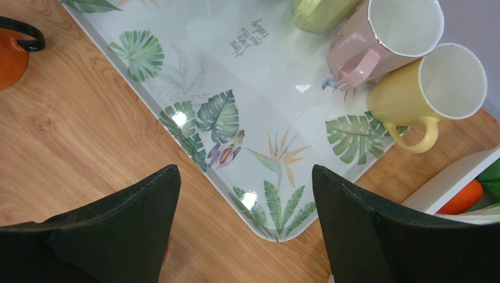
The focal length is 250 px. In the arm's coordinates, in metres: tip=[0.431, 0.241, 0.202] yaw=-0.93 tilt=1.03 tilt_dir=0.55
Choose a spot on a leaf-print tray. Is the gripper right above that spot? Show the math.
Leaf-print tray: at (221, 66)
Where the gripper would land: (224, 174)
Offset right in the image ≈ -0.006 m
Offset up in the image ≈ 0.141 m
Image right, in the arm's axes = (cos(yaw), sin(yaw)) = (cos(-0.93), sin(-0.93)) = (0.598, -0.802)
Image up, in the arm's axes = (-sin(yaw), cos(yaw)) = (0.802, 0.598)
Move = offset right × image right + offset up × image up = -0.006 × (0.598, -0.802) + 0.141 × (0.802, 0.598) = (0.109, 0.089) m
Target = tip + move = (0.431, 0.241) + (0.109, 0.089) = (0.540, 0.330) m
Length of the move = √(0.109² + 0.089²) = 0.141 m
Lined up (within 0.02 m)? 0.141 ≥ 0.02, so no
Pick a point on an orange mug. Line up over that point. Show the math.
Orange mug: at (16, 46)
Where the gripper would land: (224, 174)
Offset right in the image ≈ -0.243 m
Offset up in the image ≈ 0.148 m
Image right, in the arm's axes = (cos(yaw), sin(yaw)) = (cos(-0.93), sin(-0.93)) = (0.598, -0.802)
Image up, in the arm's axes = (-sin(yaw), cos(yaw)) = (0.802, 0.598)
Move = offset right × image right + offset up × image up = -0.243 × (0.598, -0.802) + 0.148 × (0.802, 0.598) = (-0.027, 0.283) m
Target = tip + move = (0.431, 0.241) + (-0.027, 0.283) = (0.404, 0.524) m
Length of the move = √((-0.027)² + 0.283²) = 0.284 m
Lined up already (within 0.02 m)? 0.284 ≥ 0.02, so no
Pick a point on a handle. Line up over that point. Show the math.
Handle: at (422, 147)
Where the gripper would land: (224, 174)
Offset right in the image ≈ 0.202 m
Offset up in the image ≈ 0.027 m
Image right, in the arm's axes = (cos(yaw), sin(yaw)) = (cos(-0.93), sin(-0.93)) = (0.598, -0.802)
Image up, in the arm's axes = (-sin(yaw), cos(yaw)) = (0.802, 0.598)
Move = offset right × image right + offset up × image up = 0.202 × (0.598, -0.802) + 0.027 × (0.802, 0.598) = (0.142, -0.146) m
Target = tip + move = (0.431, 0.241) + (0.142, -0.146) = (0.573, 0.095) m
Length of the move = √(0.142² + (-0.146)²) = 0.204 m
Lined up already (within 0.02 m)? 0.204 ≥ 0.02, so no
